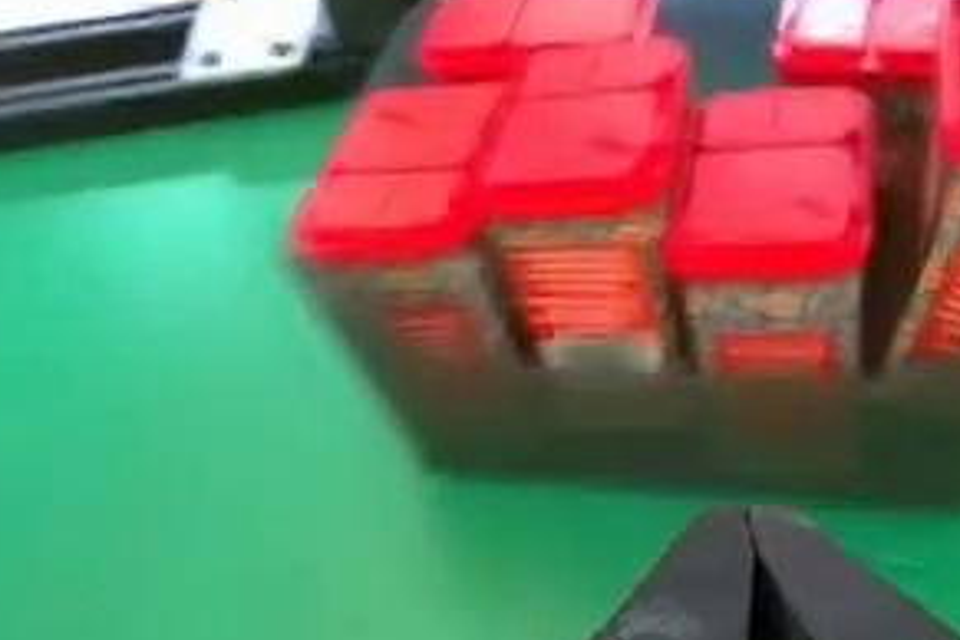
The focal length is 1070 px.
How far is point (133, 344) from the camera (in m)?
0.358
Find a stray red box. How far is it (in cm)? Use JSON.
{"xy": [496, 24], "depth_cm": 29.0}
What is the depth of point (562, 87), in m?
0.259
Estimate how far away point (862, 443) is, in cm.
27.2
